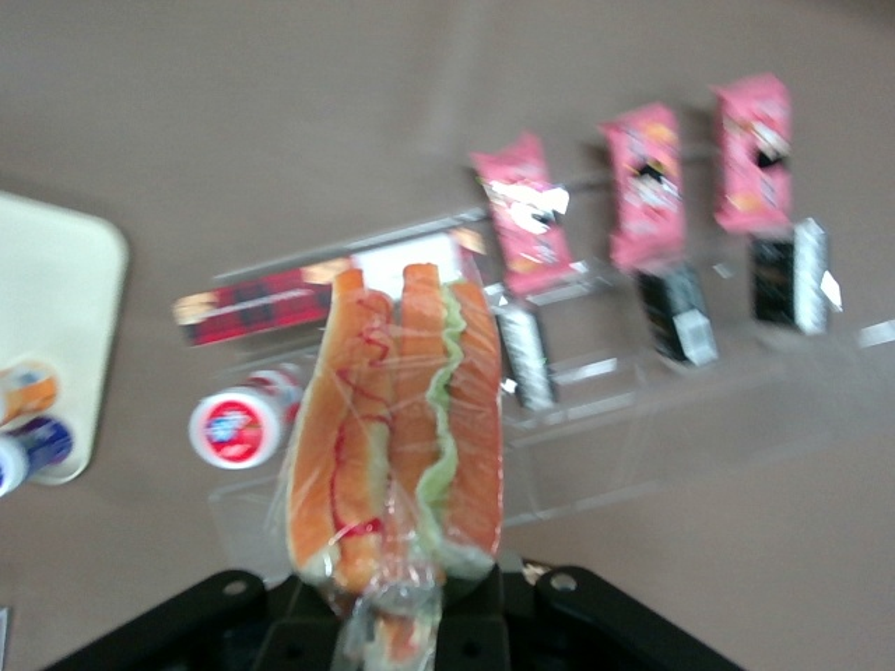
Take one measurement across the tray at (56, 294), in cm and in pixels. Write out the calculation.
Physical size ≈ 27.0 cm
Opposite edges: (64, 210), (64, 482)
Size in pixels = 482 - 210 = 272 px
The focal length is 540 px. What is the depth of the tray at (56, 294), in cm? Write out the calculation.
Distance = focal length × physical size / size in pixels = 540 × 27.0 / 272 = 53.6 cm
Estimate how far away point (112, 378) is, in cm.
53.1
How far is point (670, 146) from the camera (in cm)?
44.8
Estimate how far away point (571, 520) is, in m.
0.563
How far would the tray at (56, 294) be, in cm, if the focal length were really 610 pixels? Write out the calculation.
Distance = focal length × physical size / size in pixels = 610 × 27.0 / 272 = 60.6 cm
